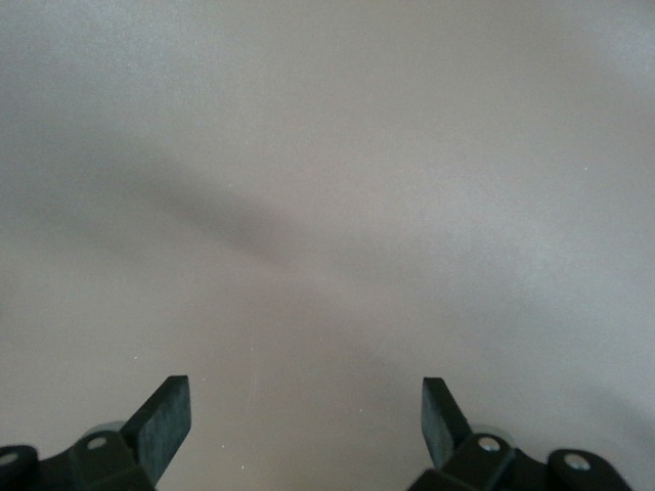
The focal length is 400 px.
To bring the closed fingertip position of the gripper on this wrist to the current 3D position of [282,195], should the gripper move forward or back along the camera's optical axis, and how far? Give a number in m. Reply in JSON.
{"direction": "forward", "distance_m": 0.113}

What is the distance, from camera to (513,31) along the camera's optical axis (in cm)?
26.1

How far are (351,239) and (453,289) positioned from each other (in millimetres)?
88

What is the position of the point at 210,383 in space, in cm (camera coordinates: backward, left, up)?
(-30.7, 9.4, -10.4)

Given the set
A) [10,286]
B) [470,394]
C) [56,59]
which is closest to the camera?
[56,59]

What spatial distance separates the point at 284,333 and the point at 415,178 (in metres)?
0.150

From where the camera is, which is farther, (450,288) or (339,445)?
(339,445)

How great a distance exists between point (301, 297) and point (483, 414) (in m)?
0.185

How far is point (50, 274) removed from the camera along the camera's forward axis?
28.0 cm

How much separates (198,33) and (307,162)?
0.106 m

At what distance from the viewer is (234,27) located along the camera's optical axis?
0.251m

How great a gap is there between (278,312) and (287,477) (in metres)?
0.149

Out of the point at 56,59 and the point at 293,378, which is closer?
the point at 56,59

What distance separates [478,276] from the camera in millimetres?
300

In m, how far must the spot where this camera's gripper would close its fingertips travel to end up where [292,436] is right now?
0.184

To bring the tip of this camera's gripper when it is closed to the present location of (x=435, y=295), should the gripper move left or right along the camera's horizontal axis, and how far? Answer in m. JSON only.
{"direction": "right", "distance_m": 0.090}

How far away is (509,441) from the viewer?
0.336 m

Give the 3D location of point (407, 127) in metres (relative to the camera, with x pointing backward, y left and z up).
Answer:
(-0.271, -0.053, 0.084)

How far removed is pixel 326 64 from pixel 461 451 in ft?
0.775

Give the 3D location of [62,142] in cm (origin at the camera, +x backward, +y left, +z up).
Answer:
(-26.1, 17.8, 7.1)

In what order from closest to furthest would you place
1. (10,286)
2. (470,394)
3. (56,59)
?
(56,59), (10,286), (470,394)

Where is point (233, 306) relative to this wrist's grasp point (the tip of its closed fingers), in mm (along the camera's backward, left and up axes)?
(-130, 61, 20)

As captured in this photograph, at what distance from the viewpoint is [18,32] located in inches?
9.65

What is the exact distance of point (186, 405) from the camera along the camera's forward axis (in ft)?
0.498

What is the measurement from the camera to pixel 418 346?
31.1cm

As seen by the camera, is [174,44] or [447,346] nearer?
[174,44]

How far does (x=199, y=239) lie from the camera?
28.1cm
